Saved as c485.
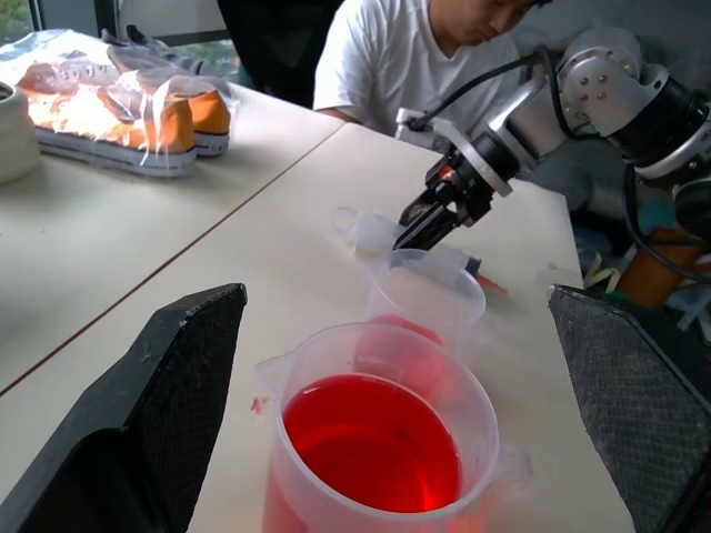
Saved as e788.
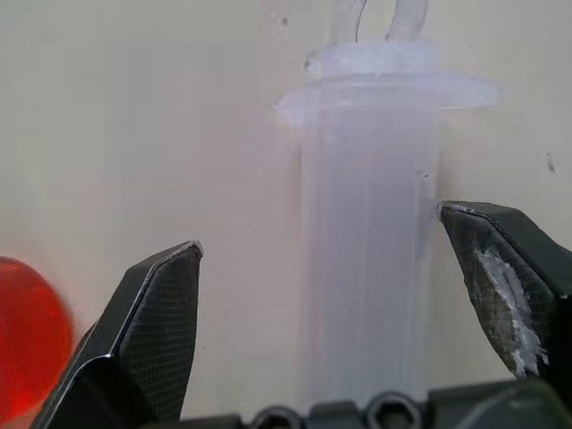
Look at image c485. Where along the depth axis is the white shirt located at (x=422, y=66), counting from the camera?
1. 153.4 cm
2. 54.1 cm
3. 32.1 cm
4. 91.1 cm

4. 91.1 cm

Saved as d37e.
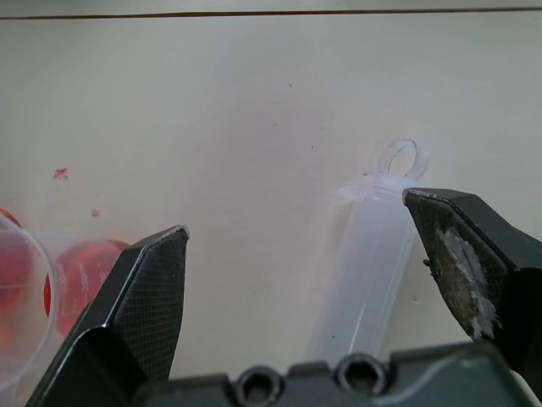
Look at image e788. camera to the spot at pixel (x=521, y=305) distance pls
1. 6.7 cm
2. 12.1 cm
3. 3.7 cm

1. 6.7 cm

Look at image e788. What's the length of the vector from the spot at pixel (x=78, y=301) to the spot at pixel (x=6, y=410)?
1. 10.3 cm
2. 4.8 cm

2. 4.8 cm

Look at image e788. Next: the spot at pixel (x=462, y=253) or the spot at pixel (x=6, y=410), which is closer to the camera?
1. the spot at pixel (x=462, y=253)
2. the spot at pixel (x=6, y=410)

1. the spot at pixel (x=462, y=253)

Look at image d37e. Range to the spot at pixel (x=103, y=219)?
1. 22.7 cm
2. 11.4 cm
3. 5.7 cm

1. 22.7 cm

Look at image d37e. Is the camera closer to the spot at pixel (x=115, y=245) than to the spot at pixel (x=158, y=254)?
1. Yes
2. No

2. No

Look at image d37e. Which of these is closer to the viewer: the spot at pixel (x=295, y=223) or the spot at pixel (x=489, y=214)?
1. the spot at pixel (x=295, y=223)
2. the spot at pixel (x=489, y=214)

2. the spot at pixel (x=489, y=214)

